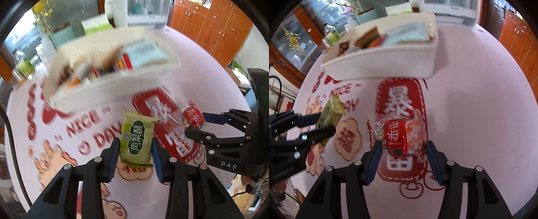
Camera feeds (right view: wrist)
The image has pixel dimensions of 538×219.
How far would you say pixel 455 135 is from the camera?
0.488 feet

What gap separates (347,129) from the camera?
0.629ft

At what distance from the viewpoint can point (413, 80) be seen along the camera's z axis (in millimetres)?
200

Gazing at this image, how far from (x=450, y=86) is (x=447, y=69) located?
1.81 inches

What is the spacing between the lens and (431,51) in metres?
0.126

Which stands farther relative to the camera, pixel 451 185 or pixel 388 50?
pixel 388 50

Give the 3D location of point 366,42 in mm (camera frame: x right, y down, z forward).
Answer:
(-78, -152, 163)

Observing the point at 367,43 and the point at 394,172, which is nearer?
the point at 394,172

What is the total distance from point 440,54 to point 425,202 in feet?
1.037

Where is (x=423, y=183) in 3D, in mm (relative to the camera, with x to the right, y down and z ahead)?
(30, 105, 132)

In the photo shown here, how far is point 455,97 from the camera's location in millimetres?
171

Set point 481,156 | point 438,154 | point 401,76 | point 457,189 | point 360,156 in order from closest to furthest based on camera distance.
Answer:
point 457,189, point 438,154, point 481,156, point 360,156, point 401,76

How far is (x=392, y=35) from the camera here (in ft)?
0.539

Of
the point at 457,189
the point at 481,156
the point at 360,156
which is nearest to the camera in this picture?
the point at 457,189

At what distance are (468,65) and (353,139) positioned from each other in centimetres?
30.5

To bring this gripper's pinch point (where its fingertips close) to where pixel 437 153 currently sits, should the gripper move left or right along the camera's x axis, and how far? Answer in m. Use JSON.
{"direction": "right", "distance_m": 0.030}

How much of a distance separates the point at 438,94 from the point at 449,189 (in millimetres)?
163

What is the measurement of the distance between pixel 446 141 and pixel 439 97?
0.259 feet

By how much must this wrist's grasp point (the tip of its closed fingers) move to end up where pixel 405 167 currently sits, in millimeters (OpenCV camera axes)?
(1, 43, 18)

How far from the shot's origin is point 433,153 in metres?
0.086

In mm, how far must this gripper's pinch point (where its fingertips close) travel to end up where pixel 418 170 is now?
53

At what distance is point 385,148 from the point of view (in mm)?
104

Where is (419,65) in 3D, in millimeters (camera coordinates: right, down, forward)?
(27, -86, 158)

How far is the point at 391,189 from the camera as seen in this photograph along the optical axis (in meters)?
0.137

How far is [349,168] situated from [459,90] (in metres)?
0.206

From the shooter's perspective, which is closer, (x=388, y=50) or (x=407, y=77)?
(x=388, y=50)

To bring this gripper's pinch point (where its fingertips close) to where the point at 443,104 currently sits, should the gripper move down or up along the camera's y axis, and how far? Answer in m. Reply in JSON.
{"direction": "up", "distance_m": 0.058}
